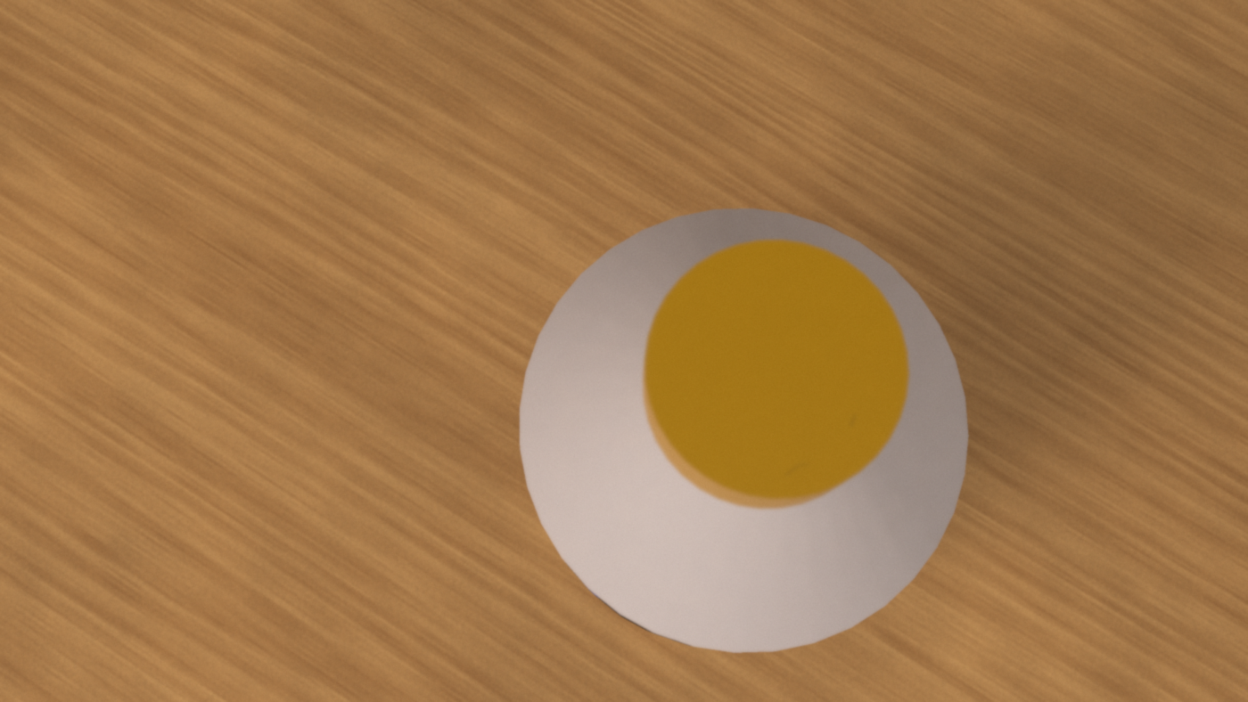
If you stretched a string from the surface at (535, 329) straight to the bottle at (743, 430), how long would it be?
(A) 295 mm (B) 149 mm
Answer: (B) 149 mm
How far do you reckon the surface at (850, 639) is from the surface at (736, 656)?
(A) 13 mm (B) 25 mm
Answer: (B) 25 mm
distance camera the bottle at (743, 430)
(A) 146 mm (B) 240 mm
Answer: (A) 146 mm
